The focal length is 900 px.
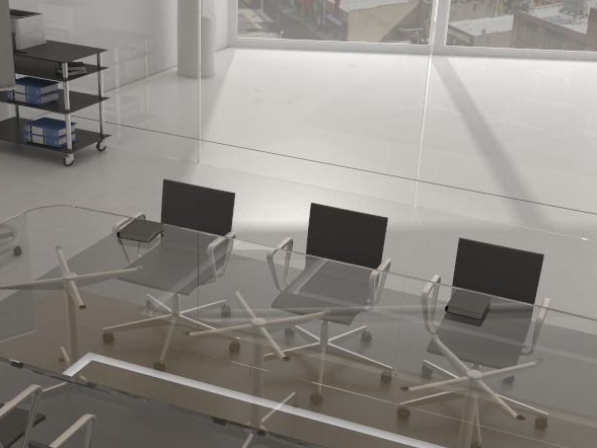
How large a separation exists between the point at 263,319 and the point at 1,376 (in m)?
1.60

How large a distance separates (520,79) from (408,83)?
32.6 inches

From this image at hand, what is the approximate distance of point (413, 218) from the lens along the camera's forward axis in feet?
22.1

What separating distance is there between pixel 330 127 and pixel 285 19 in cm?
88

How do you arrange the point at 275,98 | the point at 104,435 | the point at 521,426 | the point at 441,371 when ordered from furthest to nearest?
the point at 275,98 > the point at 104,435 > the point at 441,371 > the point at 521,426

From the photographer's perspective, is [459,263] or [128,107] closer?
[459,263]

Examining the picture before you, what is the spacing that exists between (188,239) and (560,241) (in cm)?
319

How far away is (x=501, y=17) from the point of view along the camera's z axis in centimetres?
622

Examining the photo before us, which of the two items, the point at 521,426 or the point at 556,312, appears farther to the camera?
the point at 556,312

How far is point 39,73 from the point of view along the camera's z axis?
7220mm

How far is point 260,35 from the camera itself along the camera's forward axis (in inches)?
275

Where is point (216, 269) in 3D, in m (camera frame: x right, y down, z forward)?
(-0.37, 0.20, 4.11)

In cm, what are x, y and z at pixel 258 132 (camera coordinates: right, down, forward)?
(-31, -73, 728)

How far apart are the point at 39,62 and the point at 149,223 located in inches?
143

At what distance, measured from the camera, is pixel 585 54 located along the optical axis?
6071 millimetres

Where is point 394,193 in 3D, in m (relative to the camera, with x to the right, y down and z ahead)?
(0.75, -0.24, 6.99)

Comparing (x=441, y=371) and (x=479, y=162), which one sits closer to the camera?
(x=441, y=371)

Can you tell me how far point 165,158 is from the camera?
7.68m

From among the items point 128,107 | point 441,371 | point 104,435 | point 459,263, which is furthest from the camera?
point 128,107

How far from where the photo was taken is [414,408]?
314 cm

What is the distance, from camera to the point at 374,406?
314 centimetres

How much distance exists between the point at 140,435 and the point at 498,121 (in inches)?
143

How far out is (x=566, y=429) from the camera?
3.05m
